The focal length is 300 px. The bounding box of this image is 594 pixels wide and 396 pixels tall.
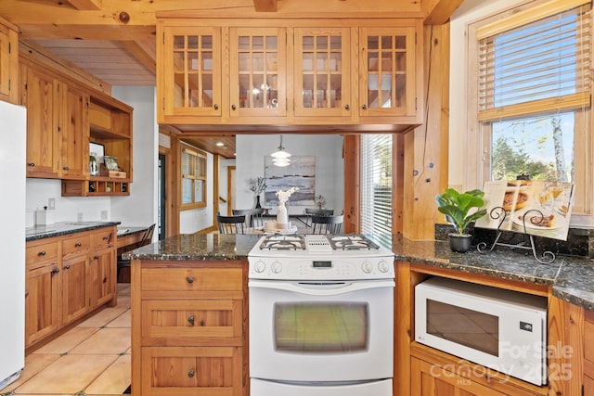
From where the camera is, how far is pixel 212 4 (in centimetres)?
195

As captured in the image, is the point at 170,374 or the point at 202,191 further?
the point at 202,191

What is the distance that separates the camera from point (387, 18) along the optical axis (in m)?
1.93

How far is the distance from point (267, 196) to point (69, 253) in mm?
3768

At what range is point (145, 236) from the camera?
384 centimetres

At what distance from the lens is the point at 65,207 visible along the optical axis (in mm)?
3268

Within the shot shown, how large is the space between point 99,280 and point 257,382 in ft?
7.45

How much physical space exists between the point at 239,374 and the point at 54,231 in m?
1.96

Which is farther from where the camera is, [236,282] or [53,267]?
[53,267]

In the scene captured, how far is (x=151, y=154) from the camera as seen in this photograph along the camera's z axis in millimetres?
4316

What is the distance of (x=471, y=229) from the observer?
1925 millimetres

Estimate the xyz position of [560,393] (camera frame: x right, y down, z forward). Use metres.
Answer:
(0.98, 0.73, 1.13)

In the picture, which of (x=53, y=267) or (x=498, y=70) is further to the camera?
(x=53, y=267)

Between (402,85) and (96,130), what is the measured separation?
10.9ft

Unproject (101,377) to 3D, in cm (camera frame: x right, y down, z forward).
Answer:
(-132, 122, 206)

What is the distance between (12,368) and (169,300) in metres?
1.26

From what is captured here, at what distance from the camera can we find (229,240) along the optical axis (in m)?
2.12

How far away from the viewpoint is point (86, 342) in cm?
254

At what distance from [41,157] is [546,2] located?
3.78m

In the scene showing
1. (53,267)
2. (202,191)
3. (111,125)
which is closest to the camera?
(53,267)

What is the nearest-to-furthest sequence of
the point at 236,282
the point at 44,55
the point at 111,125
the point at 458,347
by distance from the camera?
the point at 458,347 < the point at 236,282 < the point at 44,55 < the point at 111,125

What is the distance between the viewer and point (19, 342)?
1.98 m

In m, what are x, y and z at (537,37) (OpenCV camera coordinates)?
(1.40, -0.94, 1.78)
